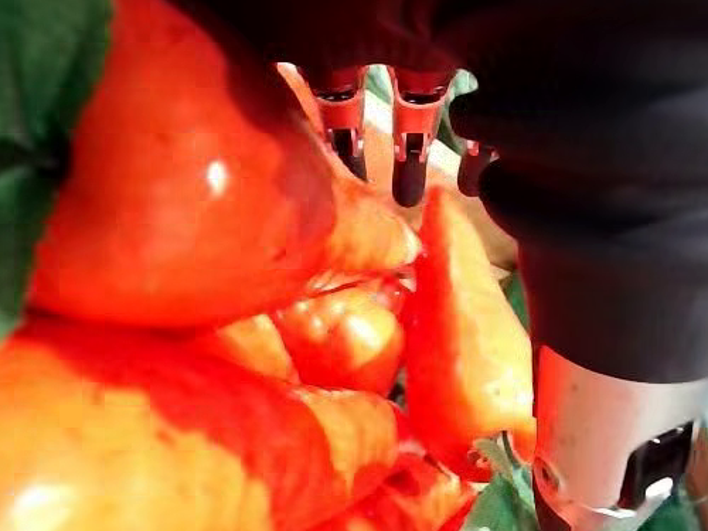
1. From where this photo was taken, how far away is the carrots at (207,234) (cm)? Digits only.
6.1
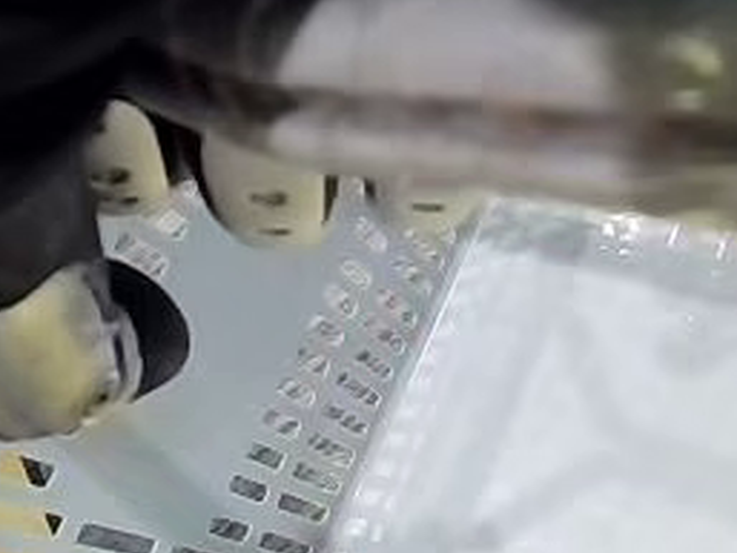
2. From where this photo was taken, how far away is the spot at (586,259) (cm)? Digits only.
37.3
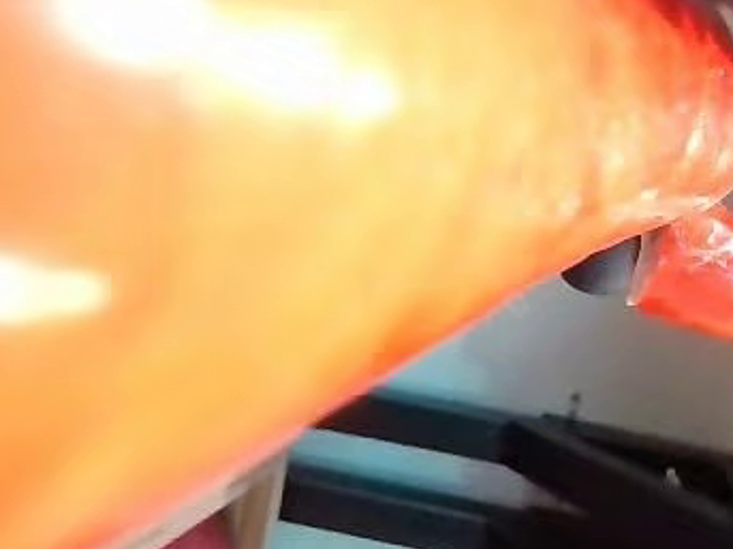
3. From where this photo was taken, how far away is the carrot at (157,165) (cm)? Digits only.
3.5
